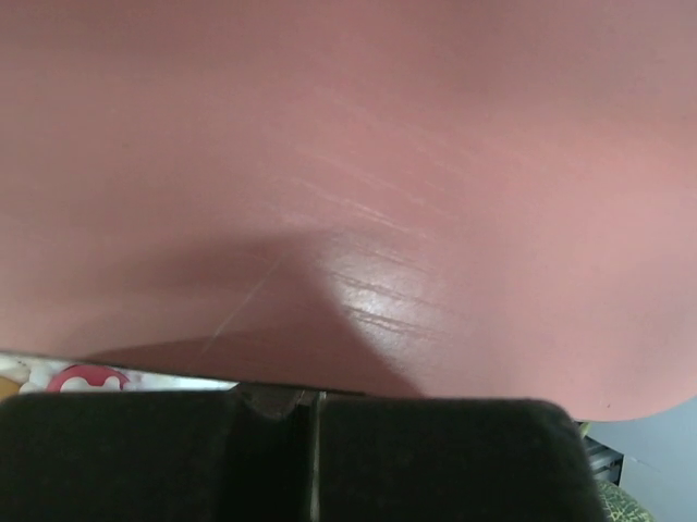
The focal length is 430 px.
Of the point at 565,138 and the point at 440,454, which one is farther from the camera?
the point at 565,138

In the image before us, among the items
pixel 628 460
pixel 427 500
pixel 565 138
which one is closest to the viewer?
pixel 427 500

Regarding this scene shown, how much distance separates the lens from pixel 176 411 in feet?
0.109

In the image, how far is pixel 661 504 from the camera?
1.453 feet

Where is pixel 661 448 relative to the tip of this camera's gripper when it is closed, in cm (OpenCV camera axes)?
(31.5, 16.3, 27.0)

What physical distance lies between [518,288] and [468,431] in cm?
4.7

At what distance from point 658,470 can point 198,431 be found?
54.8 cm

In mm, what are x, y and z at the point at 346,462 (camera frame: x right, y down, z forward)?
(0, 14, 31)

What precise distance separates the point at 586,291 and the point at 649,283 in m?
0.020

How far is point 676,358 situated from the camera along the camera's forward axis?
10.0cm

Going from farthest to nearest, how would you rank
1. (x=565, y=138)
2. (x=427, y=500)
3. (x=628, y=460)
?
(x=628, y=460)
(x=565, y=138)
(x=427, y=500)

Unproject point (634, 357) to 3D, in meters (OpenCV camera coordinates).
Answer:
(0.063, 0.020, 0.094)

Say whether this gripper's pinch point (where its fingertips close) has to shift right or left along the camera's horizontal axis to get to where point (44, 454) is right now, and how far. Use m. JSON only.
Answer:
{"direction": "left", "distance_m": 0.016}

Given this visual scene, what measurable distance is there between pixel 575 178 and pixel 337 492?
67mm

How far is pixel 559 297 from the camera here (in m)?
0.079

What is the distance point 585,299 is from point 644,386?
0.116 ft

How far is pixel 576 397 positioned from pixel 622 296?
23 millimetres

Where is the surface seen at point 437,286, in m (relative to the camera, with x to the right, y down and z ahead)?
(0.014, 0.003, 0.068)

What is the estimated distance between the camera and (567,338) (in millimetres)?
83

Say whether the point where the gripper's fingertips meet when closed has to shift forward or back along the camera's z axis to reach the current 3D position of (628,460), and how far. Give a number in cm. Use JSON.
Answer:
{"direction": "forward", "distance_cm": 31.9}

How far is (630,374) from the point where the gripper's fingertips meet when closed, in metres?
0.088

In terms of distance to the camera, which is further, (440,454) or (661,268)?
(661,268)

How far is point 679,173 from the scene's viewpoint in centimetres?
8.5

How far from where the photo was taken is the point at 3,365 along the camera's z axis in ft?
0.665

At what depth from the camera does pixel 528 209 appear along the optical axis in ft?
0.230

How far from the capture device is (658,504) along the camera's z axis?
0.446 m

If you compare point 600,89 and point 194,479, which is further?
point 600,89
